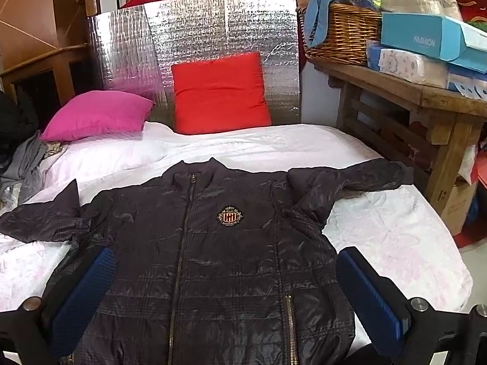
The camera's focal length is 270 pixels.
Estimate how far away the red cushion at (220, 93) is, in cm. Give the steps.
Actual span ≈ 38.0 cm
Edges: (175, 100), (264, 88)
Apparent span = √((264 − 175)² + (100 − 88)²) = 90 px
Depth = focal length × actual span / apparent span = 270 × 38.0 / 90 = 114.0 cm
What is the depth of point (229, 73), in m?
1.10
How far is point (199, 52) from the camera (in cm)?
113.7
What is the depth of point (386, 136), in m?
1.02
